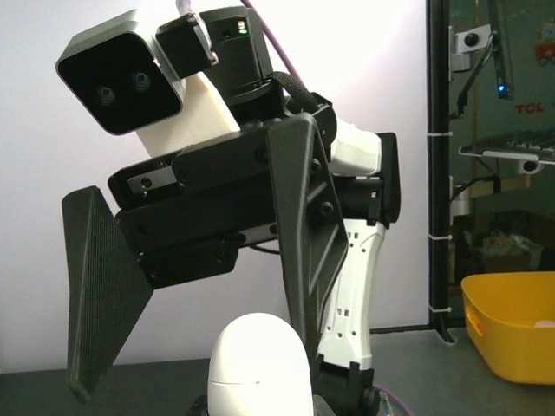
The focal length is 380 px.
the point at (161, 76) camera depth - 0.154 metres
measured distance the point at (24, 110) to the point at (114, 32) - 0.734 metres
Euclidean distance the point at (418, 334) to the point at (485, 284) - 0.169 metres
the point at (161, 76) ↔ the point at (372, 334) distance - 0.781 metres
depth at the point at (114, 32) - 0.144 metres
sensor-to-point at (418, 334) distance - 0.810 metres
